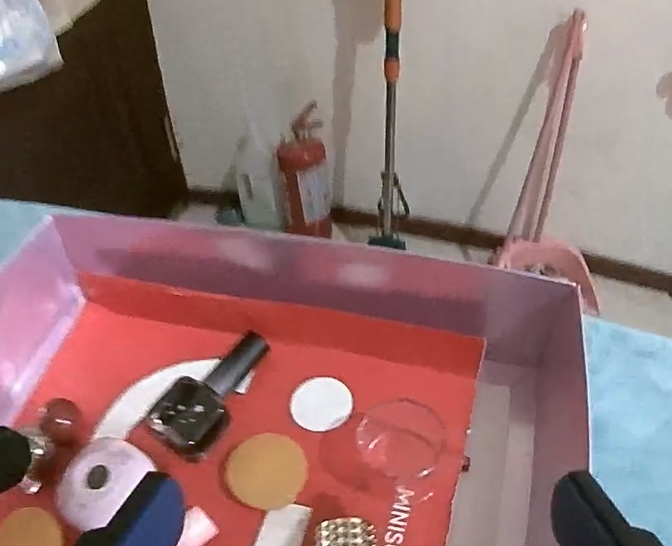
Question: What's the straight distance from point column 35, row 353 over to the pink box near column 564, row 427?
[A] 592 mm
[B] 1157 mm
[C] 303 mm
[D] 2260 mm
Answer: C

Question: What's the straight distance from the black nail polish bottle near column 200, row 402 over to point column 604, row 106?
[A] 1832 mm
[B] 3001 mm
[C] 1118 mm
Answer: C

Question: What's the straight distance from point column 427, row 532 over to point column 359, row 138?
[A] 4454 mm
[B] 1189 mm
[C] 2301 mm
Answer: B

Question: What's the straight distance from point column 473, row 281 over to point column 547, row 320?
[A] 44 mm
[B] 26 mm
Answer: A

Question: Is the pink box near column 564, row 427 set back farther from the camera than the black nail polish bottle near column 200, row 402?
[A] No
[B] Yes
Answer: A

